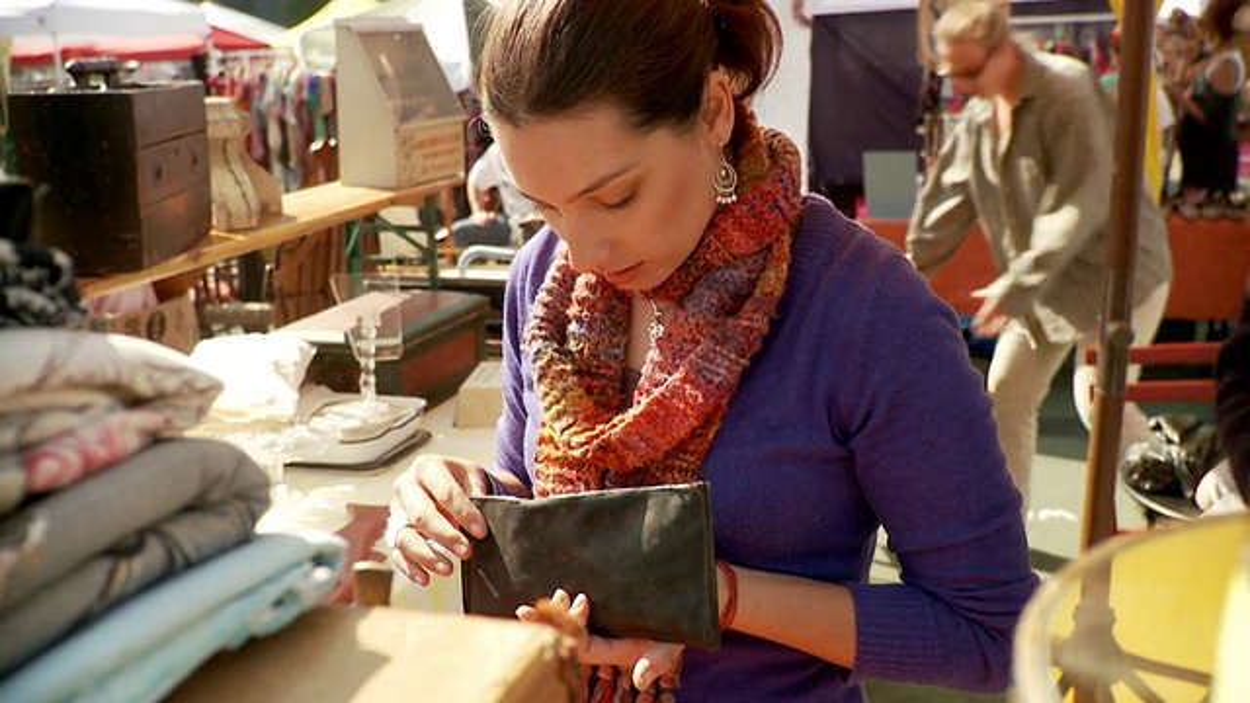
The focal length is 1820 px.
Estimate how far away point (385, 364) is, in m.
2.771
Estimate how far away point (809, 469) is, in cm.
171.0
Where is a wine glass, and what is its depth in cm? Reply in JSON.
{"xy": [372, 334], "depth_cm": 273.2}
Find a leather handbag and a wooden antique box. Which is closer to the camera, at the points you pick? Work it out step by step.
Leather handbag: pixel (604, 559), depth ≈ 161.1 cm
Wooden antique box: pixel (422, 346), depth ≈ 287.1 cm
Depths: 161.1 < 287.1
Answer: leather handbag
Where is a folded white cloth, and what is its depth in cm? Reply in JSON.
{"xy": [254, 375], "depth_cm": 242.5}
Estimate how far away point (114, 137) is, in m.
2.332
